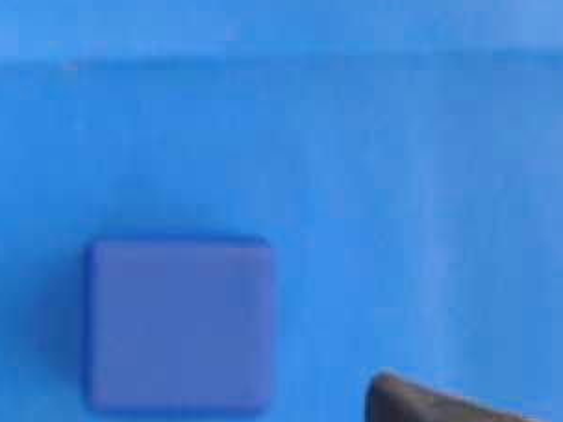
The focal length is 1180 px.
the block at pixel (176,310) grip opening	3.9 cm
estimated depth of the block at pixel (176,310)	24.5 cm
